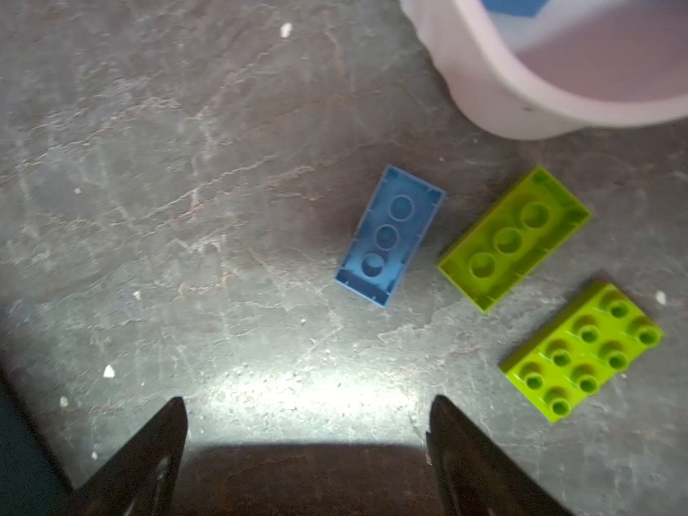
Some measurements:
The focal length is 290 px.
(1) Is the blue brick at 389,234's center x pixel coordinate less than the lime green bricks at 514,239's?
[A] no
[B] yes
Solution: [B]
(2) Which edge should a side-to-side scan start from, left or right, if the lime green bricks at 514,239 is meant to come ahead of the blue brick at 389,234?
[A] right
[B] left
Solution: [A]
